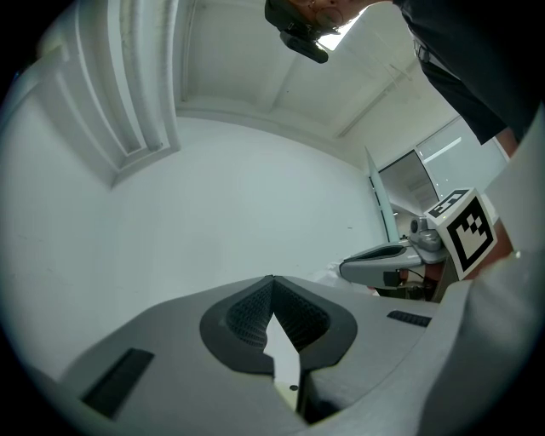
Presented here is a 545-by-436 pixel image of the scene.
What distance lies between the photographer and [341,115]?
215.6 centimetres

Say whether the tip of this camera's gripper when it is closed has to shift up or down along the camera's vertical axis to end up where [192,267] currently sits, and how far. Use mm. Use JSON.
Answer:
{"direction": "down", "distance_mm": 297}

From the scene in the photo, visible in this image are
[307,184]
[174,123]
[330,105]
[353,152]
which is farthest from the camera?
[353,152]

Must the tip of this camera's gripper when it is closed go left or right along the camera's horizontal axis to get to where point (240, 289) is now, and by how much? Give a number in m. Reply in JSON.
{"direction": "left", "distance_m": 0.033}

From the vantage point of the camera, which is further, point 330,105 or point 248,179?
point 330,105

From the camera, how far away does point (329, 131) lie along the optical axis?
2509 mm

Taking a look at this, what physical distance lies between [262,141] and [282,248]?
3.934 ft

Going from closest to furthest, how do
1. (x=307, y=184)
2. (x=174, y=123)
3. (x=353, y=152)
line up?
(x=174, y=123) < (x=307, y=184) < (x=353, y=152)

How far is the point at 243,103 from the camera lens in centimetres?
174.4

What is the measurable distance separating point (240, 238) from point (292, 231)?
1.497 feet

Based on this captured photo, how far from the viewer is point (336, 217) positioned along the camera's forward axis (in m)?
1.41

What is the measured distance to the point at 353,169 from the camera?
2.04 m

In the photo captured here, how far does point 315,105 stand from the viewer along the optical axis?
1.99 metres

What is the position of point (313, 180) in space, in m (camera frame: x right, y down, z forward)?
(0.464, -0.429, 1.467)

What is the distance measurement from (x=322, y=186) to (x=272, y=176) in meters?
0.65

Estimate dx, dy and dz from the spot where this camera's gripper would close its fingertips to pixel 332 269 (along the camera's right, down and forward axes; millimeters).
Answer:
(76, 25, 60)

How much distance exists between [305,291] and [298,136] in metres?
2.43

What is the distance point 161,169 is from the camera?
33.75 inches

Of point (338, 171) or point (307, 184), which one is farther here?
point (338, 171)

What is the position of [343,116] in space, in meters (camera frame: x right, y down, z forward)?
(1.451, -2.112, 2.123)

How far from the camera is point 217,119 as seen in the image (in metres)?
1.44

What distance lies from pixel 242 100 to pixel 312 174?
1.85m

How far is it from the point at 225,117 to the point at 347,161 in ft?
7.15

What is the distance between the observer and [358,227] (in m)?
1.52

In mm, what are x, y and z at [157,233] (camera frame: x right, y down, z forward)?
(-831, 126, 718)

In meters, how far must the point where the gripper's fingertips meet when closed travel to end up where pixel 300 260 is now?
1.03

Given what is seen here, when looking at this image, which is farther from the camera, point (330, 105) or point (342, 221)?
point (330, 105)
